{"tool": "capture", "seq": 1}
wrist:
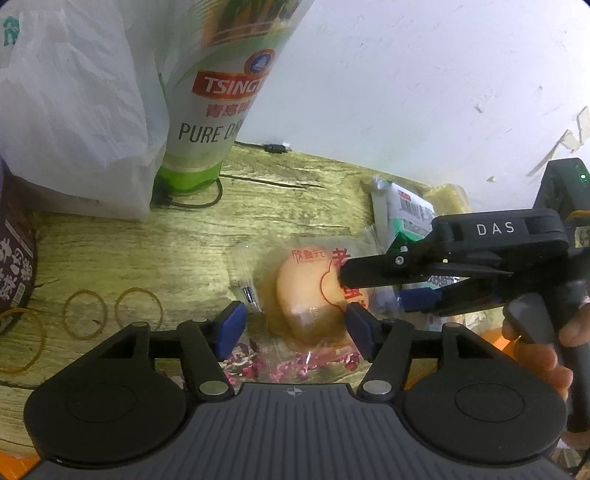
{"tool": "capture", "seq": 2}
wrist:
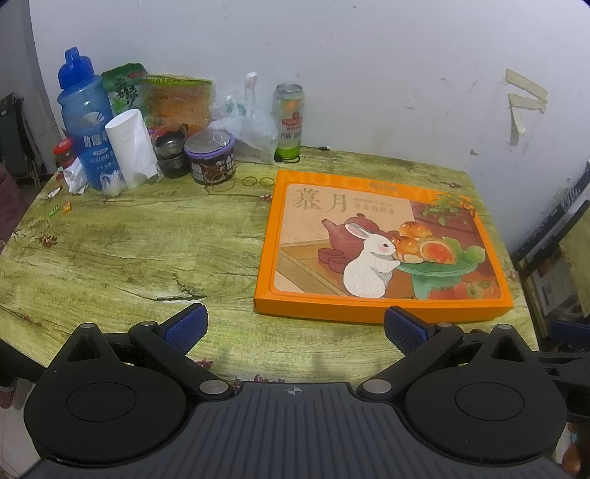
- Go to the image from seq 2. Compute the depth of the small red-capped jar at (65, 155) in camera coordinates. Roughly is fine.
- The distance between the lens and the small red-capped jar at (65, 155) is 46 cm.
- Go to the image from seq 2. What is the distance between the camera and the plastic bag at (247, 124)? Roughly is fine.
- Measured from the camera, the plastic bag at (247, 124) is 49 cm away.
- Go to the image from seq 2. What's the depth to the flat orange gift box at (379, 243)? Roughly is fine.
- Looking through the camera, the flat orange gift box at (379, 243) is about 39 cm away.
